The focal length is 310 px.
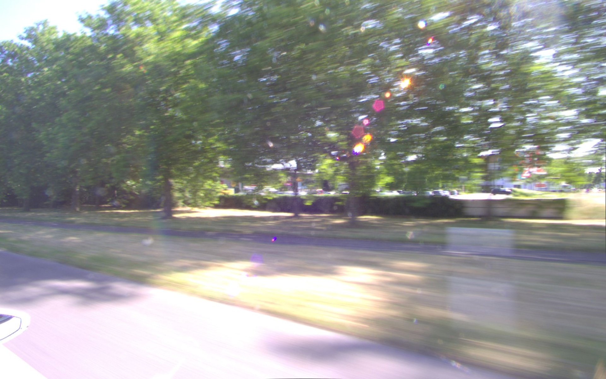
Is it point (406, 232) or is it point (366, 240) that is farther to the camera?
point (406, 232)

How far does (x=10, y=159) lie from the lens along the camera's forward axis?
24787 millimetres

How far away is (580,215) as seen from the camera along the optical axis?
1989 centimetres

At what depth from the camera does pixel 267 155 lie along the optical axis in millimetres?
13098

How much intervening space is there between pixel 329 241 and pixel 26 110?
96.2ft

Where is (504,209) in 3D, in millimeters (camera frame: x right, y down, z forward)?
(13533, 941, 20802)

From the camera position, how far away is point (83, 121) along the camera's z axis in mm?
21663

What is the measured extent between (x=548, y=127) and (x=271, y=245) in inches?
696

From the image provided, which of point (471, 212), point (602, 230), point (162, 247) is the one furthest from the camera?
point (471, 212)

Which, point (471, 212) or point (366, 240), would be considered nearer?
point (366, 240)

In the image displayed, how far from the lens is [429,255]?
765 cm

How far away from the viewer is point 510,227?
15.9 m

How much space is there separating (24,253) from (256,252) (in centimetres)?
657

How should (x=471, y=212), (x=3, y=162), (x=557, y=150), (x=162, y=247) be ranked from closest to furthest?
(x=162, y=247) < (x=557, y=150) < (x=471, y=212) < (x=3, y=162)

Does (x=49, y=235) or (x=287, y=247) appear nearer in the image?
(x=287, y=247)

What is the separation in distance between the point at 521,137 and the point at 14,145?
36.9m

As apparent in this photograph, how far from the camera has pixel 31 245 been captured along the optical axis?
9.51 m

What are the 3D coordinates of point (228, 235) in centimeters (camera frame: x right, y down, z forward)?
(-316, 161, 1297)

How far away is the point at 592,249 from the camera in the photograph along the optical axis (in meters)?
8.66

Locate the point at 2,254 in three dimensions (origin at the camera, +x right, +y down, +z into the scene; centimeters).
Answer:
(-832, 158, 857)

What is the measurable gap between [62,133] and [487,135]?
2393 centimetres

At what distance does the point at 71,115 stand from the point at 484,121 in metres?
26.2

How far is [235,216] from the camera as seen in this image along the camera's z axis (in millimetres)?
27573
